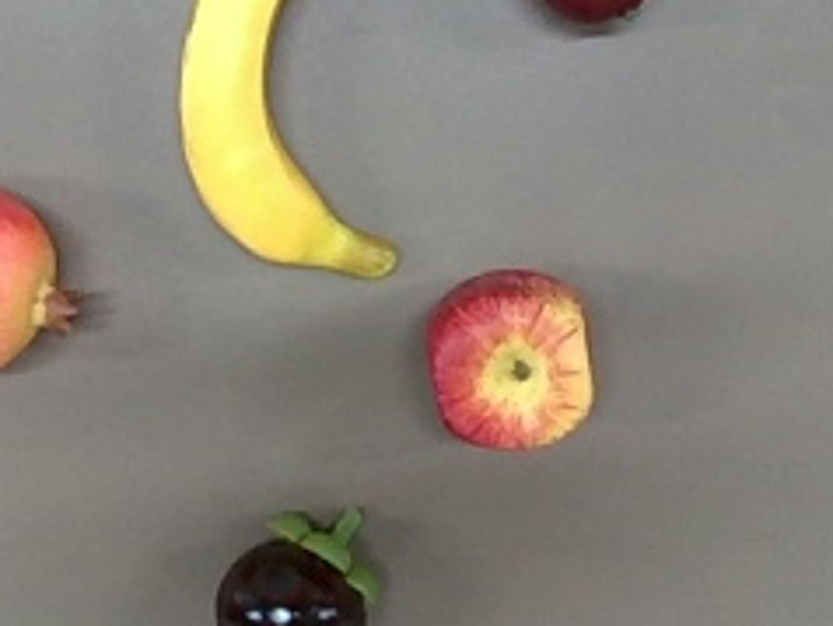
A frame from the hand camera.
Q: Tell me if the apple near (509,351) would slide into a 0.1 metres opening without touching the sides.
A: yes
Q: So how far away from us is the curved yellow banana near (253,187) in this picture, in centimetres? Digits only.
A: 53
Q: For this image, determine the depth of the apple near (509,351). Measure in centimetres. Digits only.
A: 51
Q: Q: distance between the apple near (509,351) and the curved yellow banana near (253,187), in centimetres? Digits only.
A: 12
